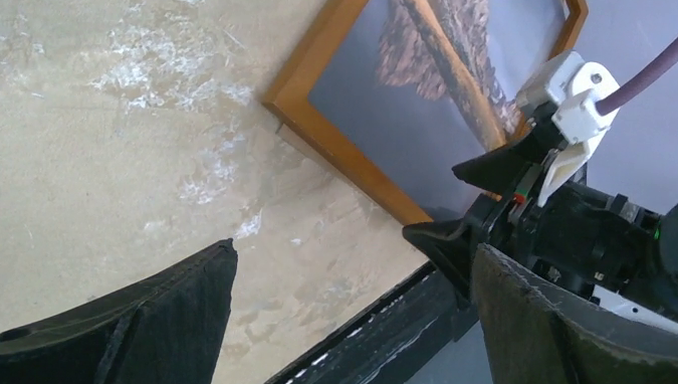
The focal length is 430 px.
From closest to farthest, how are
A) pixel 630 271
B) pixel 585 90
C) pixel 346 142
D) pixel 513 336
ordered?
1. pixel 513 336
2. pixel 585 90
3. pixel 630 271
4. pixel 346 142

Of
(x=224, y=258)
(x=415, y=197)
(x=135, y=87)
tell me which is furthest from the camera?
(x=415, y=197)

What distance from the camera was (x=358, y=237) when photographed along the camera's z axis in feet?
1.39

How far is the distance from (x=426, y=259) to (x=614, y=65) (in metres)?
0.46

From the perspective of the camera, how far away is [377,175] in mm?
398

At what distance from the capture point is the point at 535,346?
0.288ft

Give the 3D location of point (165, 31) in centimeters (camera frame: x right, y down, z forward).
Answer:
(-11.1, -10.3, 28.4)

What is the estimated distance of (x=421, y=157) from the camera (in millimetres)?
453

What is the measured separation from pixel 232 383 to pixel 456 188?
1.013ft

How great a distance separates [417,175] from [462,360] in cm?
29.9

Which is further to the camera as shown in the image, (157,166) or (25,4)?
(157,166)

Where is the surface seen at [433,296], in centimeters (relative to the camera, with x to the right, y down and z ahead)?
(11.6, 12.7, 52.2)

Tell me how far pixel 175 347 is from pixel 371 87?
1.058 feet

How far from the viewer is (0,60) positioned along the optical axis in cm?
23.9

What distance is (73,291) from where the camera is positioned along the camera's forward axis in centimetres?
28.0

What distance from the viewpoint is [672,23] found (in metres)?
0.56

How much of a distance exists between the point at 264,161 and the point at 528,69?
0.41 meters

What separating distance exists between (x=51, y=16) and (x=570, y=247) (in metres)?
0.33

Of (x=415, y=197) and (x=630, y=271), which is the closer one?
(x=630, y=271)

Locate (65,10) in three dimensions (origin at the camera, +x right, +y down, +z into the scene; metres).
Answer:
(-0.152, -0.102, 0.251)

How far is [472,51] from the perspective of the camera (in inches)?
18.73

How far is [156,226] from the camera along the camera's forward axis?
304 mm

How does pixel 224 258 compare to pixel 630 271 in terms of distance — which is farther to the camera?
pixel 630 271
